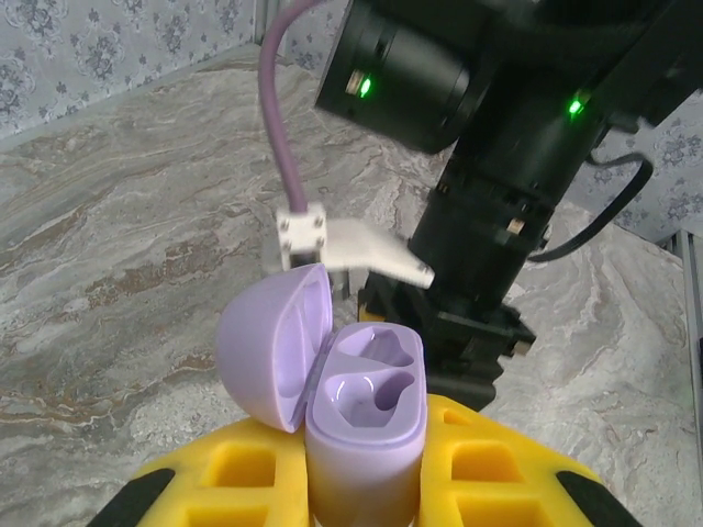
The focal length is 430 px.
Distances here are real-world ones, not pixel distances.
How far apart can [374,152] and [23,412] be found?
0.449m

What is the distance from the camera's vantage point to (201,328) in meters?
0.346

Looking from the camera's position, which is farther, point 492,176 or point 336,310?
point 336,310

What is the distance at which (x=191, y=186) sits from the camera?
1.468 feet

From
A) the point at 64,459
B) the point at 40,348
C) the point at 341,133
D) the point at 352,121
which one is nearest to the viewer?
the point at 352,121

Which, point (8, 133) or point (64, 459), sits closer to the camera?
point (64, 459)

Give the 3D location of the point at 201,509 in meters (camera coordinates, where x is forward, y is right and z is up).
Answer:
(0.055, -0.020, -0.031)

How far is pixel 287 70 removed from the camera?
2.156 ft

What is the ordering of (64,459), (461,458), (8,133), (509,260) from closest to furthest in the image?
(461,458) → (509,260) → (64,459) → (8,133)

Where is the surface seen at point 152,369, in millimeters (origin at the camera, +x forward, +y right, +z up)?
(315, -150, -77)

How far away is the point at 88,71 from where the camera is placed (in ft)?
1.629

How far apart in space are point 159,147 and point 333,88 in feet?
1.239

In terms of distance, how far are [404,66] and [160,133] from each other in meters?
0.415

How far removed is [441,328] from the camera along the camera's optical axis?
0.602ft

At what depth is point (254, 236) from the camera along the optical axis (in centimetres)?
42.3

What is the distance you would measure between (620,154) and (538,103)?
1.772 feet

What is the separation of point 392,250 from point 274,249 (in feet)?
0.186

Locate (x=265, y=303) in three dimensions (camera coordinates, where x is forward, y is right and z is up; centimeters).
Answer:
(7.2, -1.5, -0.7)

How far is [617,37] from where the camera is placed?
0.139m

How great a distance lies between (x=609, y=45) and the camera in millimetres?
142

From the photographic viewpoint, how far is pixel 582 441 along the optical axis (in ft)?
1.186

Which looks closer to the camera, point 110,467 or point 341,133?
point 110,467

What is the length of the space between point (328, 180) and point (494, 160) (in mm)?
338
